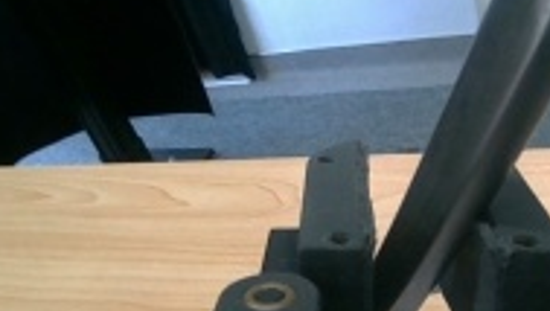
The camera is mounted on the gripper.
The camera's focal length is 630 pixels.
In the real scene, point (394, 39) and point (152, 242) are separated by 59.0 inches, point to point.
Depth-wise, point (109, 132) exceeds point (152, 242) by 48.4 inches.
In camera coordinates, point (225, 251) has a depth of 14.2 inches.
Relative to the camera, point (10, 297) sits at a depth of 15.8 inches.
Looking at point (158, 271) and point (394, 39), the one further back is point (394, 39).
The estimated depth of point (176, 123) from the camera is 77.8 inches.
The actual distance between point (176, 123) and point (225, 251) is close to 64.7 inches.
